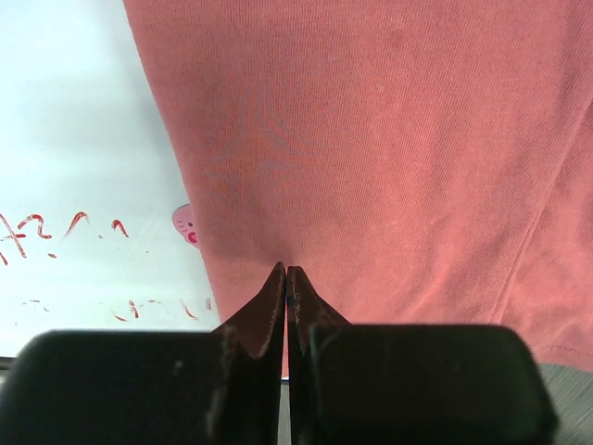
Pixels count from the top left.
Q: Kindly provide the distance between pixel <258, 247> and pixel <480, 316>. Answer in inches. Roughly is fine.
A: 5 in.
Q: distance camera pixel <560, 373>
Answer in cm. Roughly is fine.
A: 23 cm.
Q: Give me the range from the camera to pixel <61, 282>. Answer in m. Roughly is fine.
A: 0.20 m.
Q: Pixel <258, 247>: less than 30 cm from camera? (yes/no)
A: Yes.
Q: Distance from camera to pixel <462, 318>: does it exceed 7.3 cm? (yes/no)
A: Yes.
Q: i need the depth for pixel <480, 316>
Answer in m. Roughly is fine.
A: 0.18 m.
